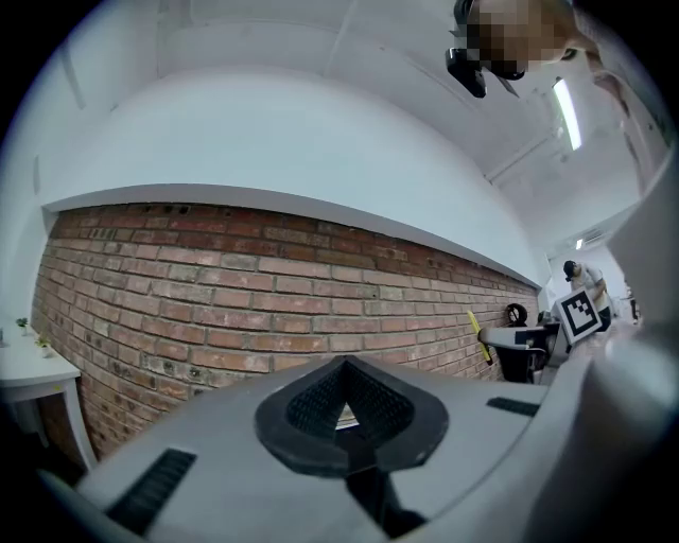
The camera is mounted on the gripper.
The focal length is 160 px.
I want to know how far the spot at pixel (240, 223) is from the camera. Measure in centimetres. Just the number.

48.3

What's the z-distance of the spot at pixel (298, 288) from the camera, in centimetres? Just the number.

49.1

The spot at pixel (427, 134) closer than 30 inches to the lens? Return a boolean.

False

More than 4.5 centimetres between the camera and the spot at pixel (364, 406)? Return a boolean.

True

